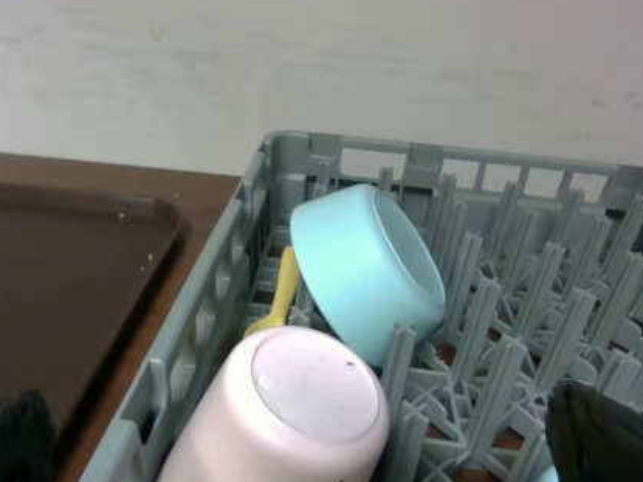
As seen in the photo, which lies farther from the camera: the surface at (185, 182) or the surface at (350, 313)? the surface at (185, 182)
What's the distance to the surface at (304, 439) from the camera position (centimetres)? ~15.4 centimeters
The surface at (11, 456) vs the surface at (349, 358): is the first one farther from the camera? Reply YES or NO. NO
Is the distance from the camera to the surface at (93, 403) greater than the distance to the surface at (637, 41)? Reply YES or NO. NO
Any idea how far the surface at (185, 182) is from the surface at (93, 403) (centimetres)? ~34.2 centimeters
